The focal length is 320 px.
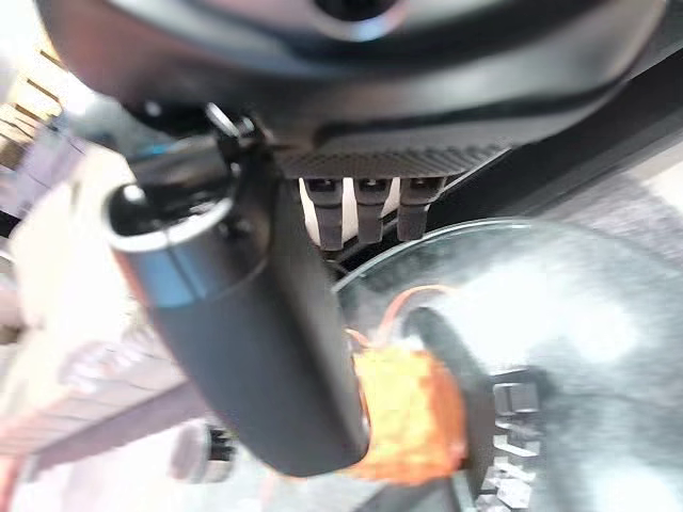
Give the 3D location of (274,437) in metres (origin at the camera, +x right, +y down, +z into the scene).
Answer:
(-0.016, 0.044, 0.082)

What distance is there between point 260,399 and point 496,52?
77 millimetres

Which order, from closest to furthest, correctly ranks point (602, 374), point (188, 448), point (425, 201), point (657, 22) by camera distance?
1. point (657, 22)
2. point (425, 201)
3. point (602, 374)
4. point (188, 448)

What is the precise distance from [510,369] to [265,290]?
245 mm

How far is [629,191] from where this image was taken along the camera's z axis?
54.8 centimetres

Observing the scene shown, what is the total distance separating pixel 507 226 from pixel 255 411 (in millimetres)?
304

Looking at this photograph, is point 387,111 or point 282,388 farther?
point 282,388

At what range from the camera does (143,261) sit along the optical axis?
5.3cm

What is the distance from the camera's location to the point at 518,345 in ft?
0.811

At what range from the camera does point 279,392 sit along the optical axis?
7.2 centimetres

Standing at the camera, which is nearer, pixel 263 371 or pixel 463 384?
pixel 263 371

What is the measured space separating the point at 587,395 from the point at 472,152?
0.223m

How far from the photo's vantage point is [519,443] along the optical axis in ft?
0.723

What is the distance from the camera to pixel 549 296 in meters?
0.247

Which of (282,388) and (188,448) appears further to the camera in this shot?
(188,448)

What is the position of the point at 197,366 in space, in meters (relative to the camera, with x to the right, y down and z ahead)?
(-0.028, 0.021, 0.065)

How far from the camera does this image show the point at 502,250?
0.296 m

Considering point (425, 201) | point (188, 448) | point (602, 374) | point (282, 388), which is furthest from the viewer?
point (188, 448)

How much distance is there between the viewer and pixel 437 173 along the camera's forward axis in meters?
0.080

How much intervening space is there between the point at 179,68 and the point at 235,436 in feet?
0.266

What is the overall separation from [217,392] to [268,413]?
0.014 meters

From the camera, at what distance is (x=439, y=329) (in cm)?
29.8

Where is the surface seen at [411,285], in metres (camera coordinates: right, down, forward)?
(0.082, 0.022, 0.349)
